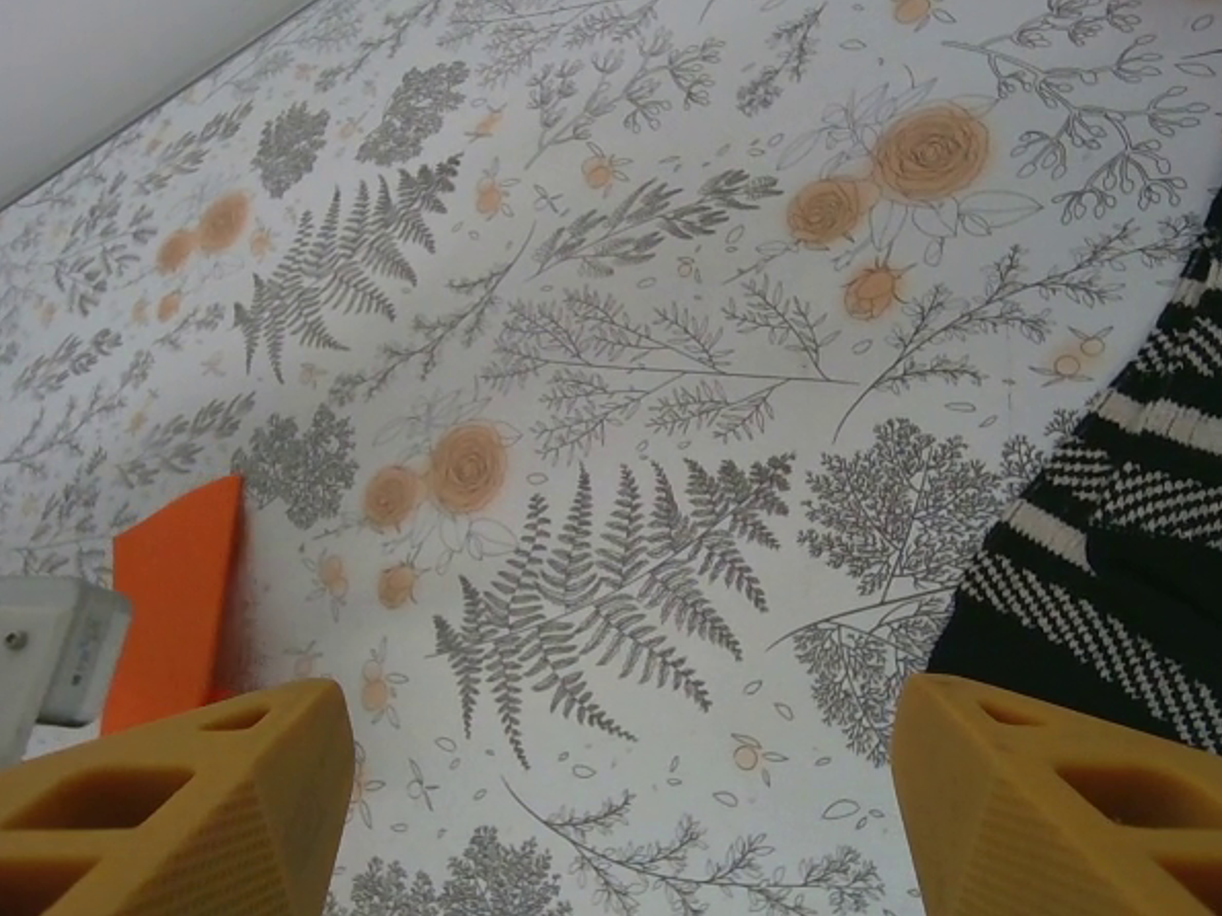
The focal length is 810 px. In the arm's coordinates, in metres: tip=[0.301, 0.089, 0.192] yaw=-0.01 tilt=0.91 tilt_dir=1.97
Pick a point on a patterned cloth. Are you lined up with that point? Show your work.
Patterned cloth: pixel (1130, 559)
Spot straight below the gripper: (891, 718)
Gap right in the picture ≈ 0.069 m
Gap up in the picture ≈ 0.040 m
Picture right, in the arm's axes = (cos(yaw), sin(yaw)) = (cos(-0.01), sin(-0.01)) = (1.000, -0.010)
Picture up, in the arm's axes = (-sin(yaw), cos(yaw)) = (0.010, 1.000)
Move = gap right · picture right + gap up · picture up = 0.069 · (1.000, -0.010) + 0.040 · (0.010, 1.000) = (0.069, 0.039) m
Target = tip + move = (0.301, 0.089) + (0.069, 0.039) = (0.370, 0.128) m
Length of the move = √(0.069² + 0.039²) = 0.079 m
Lined up (within 0.02 m)? 0.079 ≥ 0.02, so no
